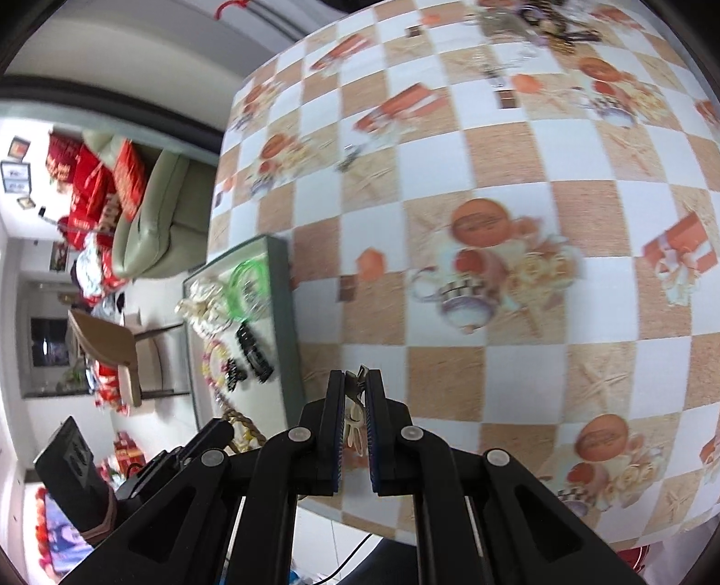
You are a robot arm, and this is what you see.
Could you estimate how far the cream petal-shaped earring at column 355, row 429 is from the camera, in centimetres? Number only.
13.4
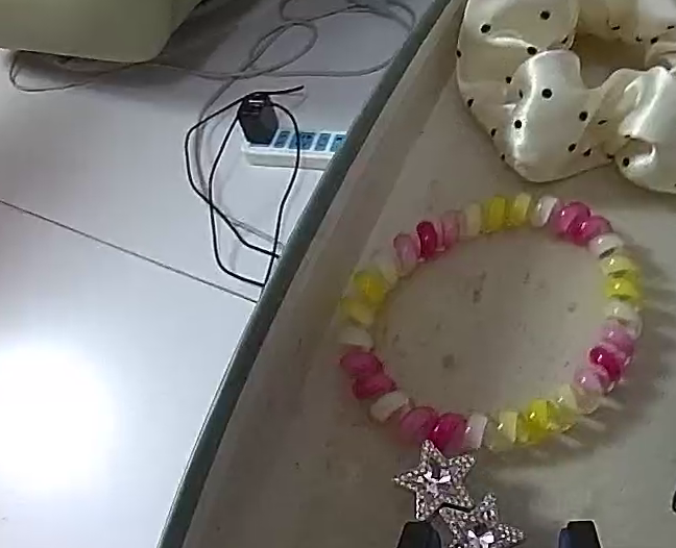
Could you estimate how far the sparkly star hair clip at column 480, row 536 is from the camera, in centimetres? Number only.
12.0
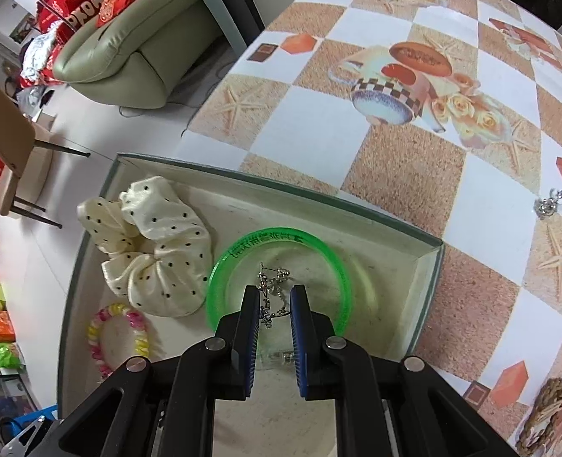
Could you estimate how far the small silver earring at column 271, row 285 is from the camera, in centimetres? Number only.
13.7
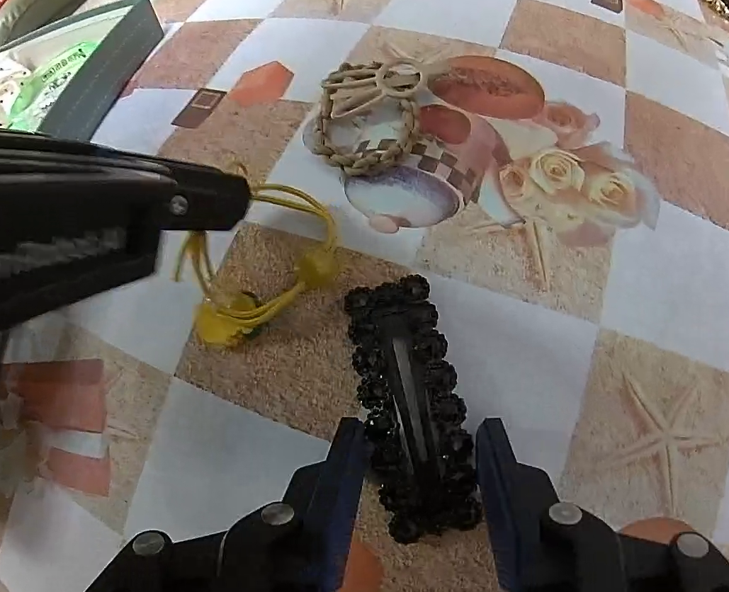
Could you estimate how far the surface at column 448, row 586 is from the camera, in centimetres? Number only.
10.7
